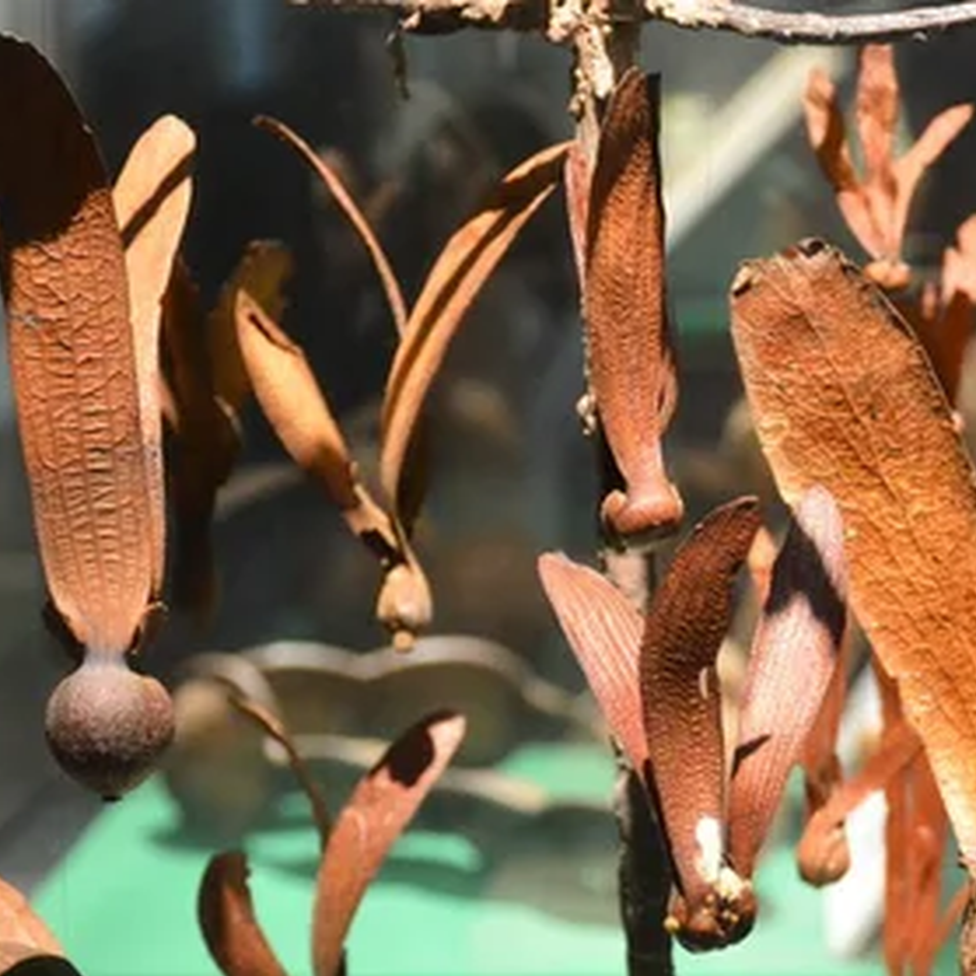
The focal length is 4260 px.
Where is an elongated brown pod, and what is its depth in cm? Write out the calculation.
Pixel: (71, 400)
Edge pixels: (22, 43), (134, 785)
Size in the image = √((134 - 22)² + (785 - 43)²) = 750 px
Actual size ≈ 13.7 cm
Distance = focal length × actual size / size in the image = 4260 × 13.7 / 750 = 77.8 cm
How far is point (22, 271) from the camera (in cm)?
77.6
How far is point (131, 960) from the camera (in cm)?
113.8
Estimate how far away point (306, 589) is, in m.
1.147
